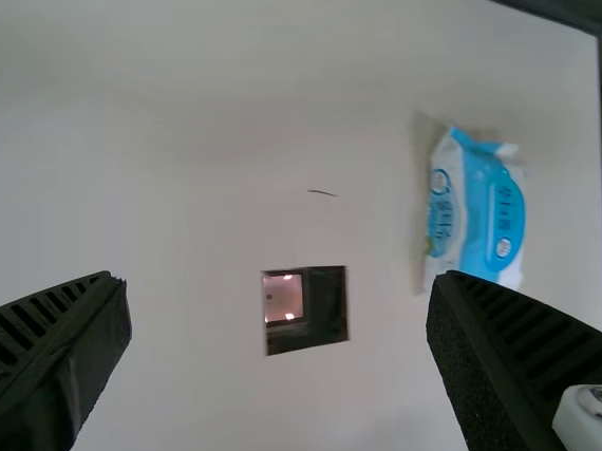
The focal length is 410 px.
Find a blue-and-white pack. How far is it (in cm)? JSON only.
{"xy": [477, 203], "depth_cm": 31.5}
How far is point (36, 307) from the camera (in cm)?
9.1
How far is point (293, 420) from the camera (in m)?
0.30
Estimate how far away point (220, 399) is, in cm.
27.7
